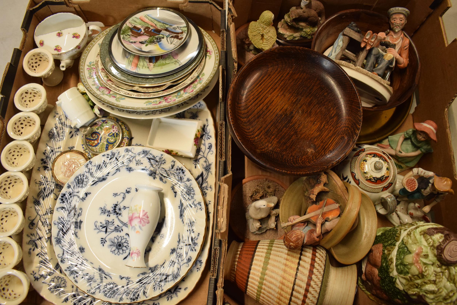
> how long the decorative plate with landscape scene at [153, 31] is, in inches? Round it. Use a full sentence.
At its longest, the decorative plate with landscape scene at [153, 31] measures roughly 5 in.
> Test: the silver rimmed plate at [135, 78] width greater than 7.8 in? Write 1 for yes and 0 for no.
0
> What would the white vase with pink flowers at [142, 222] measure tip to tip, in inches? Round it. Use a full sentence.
From one end to the other, the white vase with pink flowers at [142, 222] is roughly 5 in.
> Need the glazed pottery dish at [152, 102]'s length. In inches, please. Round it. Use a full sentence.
Lengthwise, the glazed pottery dish at [152, 102] comes in at around 9 in.
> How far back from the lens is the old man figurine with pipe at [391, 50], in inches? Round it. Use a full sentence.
The old man figurine with pipe at [391, 50] lies at roughly 24 in from the camera.
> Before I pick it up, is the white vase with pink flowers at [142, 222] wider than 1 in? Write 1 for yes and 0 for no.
1
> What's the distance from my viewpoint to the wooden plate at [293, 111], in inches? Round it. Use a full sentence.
Looking through the camera, the wooden plate at [293, 111] is about 21 in away.
